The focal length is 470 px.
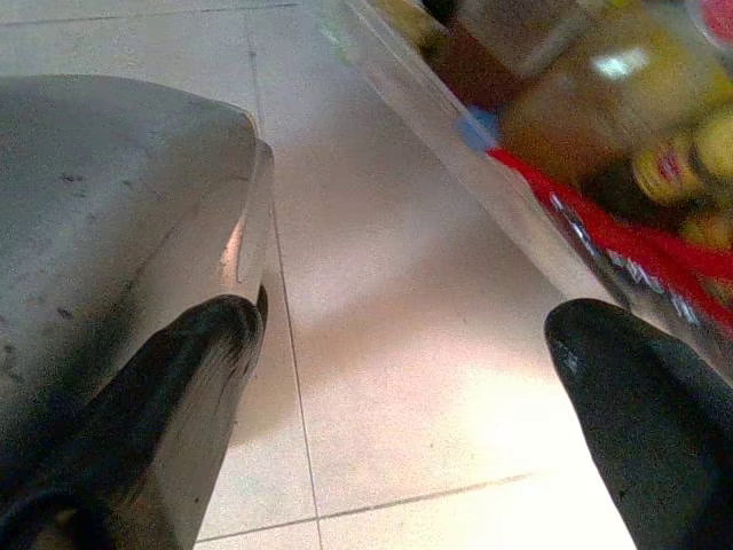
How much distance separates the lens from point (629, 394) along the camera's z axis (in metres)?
0.072

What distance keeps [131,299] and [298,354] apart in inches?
16.79

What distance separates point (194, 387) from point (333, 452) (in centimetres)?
47.2

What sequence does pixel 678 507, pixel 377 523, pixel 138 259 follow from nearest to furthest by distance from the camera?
pixel 678 507
pixel 138 259
pixel 377 523

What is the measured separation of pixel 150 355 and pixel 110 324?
2.2 cm

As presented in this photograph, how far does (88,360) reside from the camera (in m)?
0.079

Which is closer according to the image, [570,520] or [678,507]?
[678,507]

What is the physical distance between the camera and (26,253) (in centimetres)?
8.1

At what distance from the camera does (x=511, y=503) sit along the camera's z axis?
1.673 ft

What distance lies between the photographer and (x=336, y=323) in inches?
20.26

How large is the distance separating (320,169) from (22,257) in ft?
1.489

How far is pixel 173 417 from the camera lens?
2.45 inches

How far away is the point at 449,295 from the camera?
0.522 metres

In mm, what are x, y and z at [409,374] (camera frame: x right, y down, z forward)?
(47, 116, 514)

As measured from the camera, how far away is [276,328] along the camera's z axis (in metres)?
0.511

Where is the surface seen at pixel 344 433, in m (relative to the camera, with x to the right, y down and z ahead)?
(-0.025, 0.179, 0.505)

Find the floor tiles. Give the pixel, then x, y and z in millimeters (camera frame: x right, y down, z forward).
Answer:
(378, 262), at (13, -7, 521)

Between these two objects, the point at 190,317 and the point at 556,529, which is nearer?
the point at 190,317
